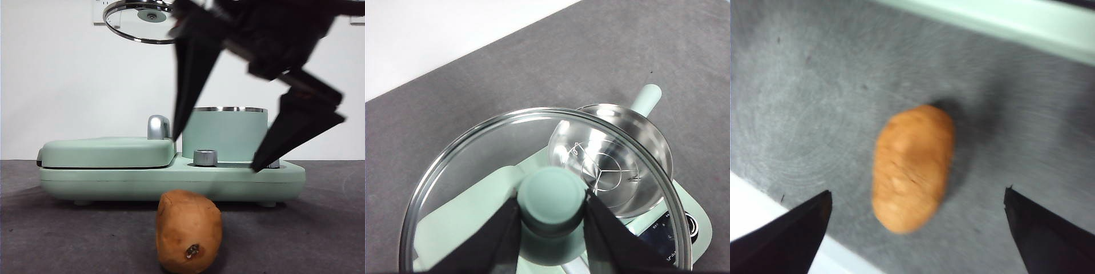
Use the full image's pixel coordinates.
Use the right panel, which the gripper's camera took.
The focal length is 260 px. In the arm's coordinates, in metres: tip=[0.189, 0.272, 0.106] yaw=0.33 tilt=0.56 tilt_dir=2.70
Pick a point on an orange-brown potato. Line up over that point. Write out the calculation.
Orange-brown potato: at (911, 166)
Going straight down, the gripper lands at: (947, 182)
Offset right in the image ≈ -0.020 m
Offset up in the image ≈ 0.011 m
Image right, in the arm's axes = (cos(yaw), sin(yaw)) = (cos(0.33), sin(0.33)) = (0.946, 0.324)
Image up, in the arm's axes = (-sin(yaw), cos(yaw)) = (-0.324, 0.946)
Move = offset right × image right + offset up × image up = -0.020 × (0.946, 0.324) + 0.011 × (-0.324, 0.946) = (-0.022, 0.004) m
New position = tip + move = (0.189, 0.272) + (-0.022, 0.004) = (0.167, 0.276) m
Length of the move = √((-0.022)² + 0.004²) = 0.022 m
Lined up already (within 0.02 m)? 0.022 ≥ 0.02, so no
